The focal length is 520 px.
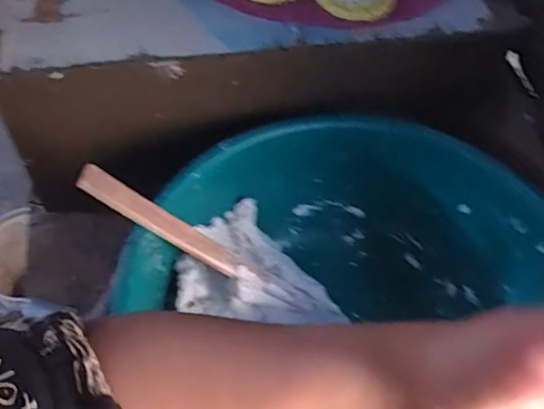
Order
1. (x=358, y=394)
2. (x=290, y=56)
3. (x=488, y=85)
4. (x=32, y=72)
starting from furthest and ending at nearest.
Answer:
1. (x=488, y=85)
2. (x=290, y=56)
3. (x=32, y=72)
4. (x=358, y=394)

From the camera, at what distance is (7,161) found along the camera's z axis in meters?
1.516

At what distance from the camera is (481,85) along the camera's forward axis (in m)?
0.604

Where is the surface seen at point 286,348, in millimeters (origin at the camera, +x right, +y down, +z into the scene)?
(6, 71, 260)

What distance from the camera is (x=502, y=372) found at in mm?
198

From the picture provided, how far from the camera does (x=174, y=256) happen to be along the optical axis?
0.521 m

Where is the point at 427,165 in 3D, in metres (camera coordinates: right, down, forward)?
(0.162, -0.041, 0.582)

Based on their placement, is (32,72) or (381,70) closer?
(32,72)

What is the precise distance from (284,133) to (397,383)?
0.349m

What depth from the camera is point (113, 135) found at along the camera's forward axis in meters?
0.563

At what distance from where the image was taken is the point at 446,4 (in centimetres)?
56.0

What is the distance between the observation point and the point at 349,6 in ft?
1.746

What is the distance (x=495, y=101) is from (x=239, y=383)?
1.590 feet

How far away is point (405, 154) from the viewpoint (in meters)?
0.582

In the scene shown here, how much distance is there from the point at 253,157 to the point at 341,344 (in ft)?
1.062

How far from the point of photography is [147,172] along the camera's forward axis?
640 mm

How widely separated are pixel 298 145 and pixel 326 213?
0.117 m

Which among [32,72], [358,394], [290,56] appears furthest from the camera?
[290,56]

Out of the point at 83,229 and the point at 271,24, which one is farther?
the point at 83,229

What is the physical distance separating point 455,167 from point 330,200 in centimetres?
14.1

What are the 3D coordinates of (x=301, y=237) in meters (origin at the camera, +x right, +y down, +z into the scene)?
(0.035, 0.040, 0.656)

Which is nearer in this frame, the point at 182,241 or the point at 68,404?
the point at 68,404

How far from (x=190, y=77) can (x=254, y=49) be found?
0.068 meters
